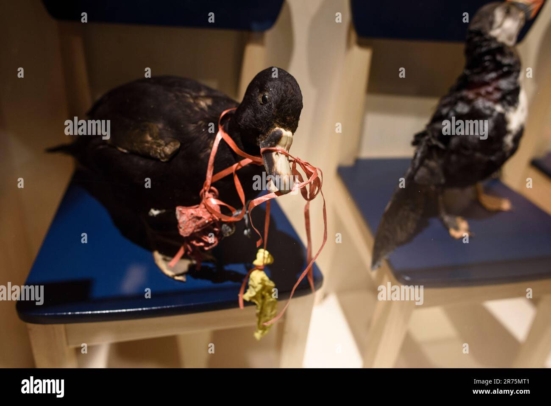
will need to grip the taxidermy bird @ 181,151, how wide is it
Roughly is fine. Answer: Around 22 cm.
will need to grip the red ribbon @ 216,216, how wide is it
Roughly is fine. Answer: Around 17 cm.
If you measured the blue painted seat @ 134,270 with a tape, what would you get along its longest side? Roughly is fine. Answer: Around 36 cm.
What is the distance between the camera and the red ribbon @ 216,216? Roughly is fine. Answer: Around 66 cm.
